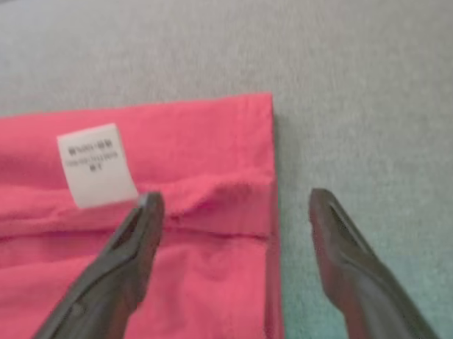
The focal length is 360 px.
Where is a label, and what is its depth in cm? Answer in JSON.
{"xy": [98, 175], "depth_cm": 14.4}
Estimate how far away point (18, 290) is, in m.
0.150
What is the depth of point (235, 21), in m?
0.250
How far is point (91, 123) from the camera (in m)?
0.188
